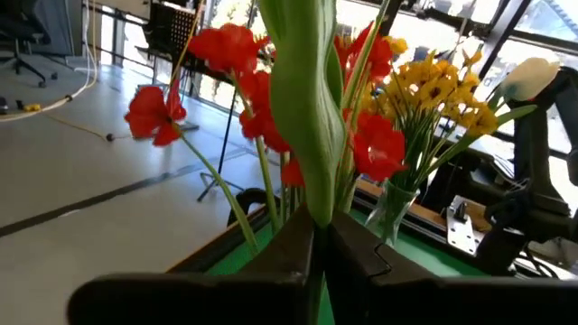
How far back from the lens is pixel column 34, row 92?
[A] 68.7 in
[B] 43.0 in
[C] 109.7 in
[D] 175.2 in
[C]
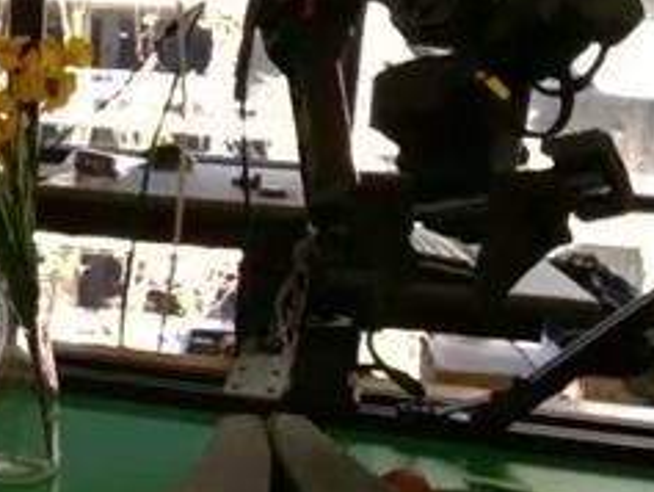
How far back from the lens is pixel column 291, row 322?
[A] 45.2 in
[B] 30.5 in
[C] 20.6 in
[B]
